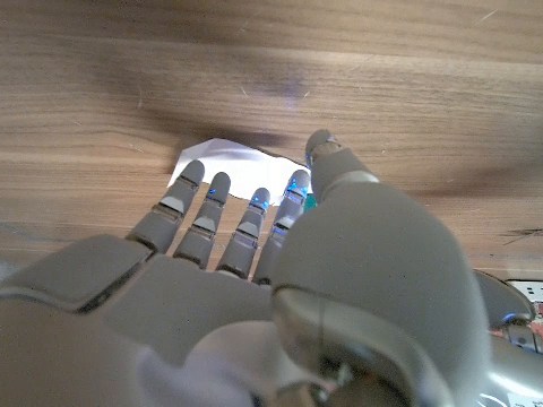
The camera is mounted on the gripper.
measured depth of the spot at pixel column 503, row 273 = 65cm
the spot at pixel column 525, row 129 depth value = 20cm
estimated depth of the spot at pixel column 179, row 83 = 16cm
